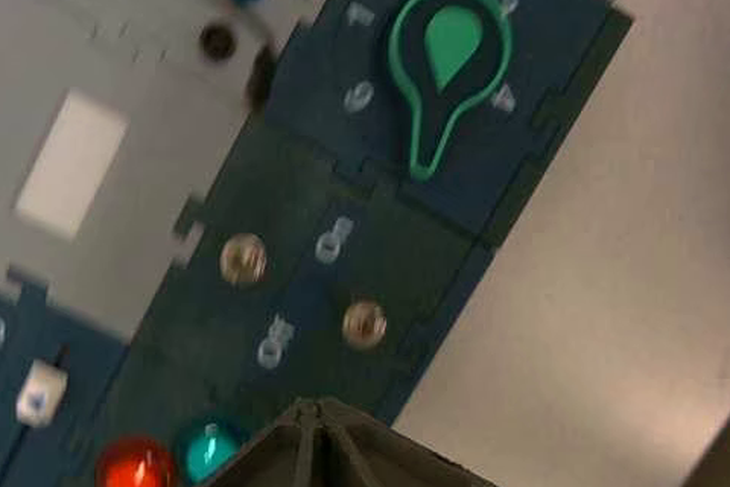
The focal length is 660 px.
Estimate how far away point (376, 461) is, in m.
0.108
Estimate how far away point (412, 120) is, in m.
0.225
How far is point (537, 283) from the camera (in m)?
0.351
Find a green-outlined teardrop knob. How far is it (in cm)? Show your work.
Pixel: (449, 35)
Edges: (399, 87), (506, 65)
Apparent size = sqrt((506 - 399)^2 + (87 - 65)^2) = 109 px
True size: about 3.8 cm
Distance from the camera = focal length * true size / apparent size = 660 * 3.8 / 109 = 23.0 cm
